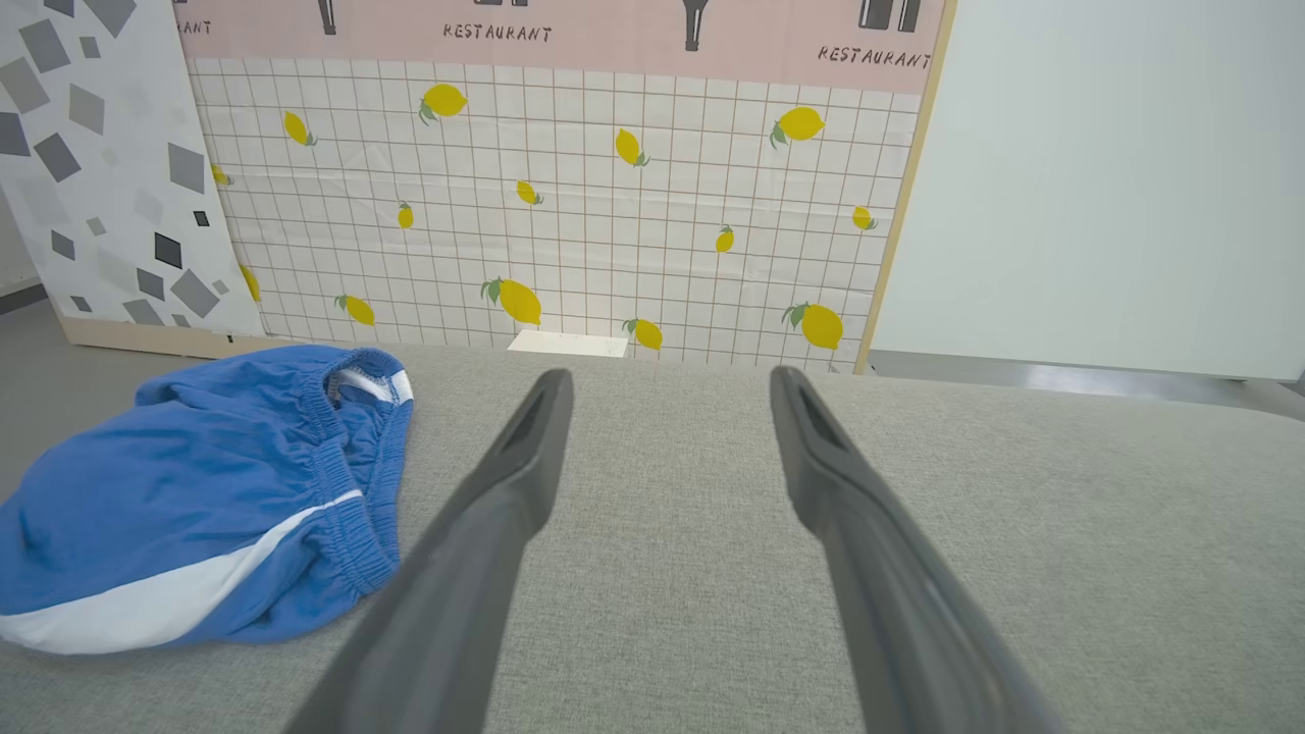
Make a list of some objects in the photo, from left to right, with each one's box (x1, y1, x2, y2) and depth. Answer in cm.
1. blue shorts: [0, 346, 413, 653], 24.7 cm
2. lemon print backdrop: [175, 0, 942, 372], 88.3 cm
3. white board: [872, 0, 1305, 380], 95.3 cm

